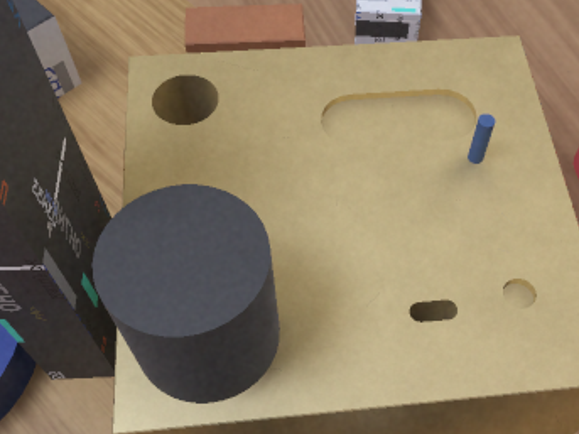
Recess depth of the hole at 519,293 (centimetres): 0.4 cm
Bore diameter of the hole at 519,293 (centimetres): 1.3 cm
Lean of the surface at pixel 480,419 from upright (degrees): 0 degrees
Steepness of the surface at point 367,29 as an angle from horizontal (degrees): 90 degrees
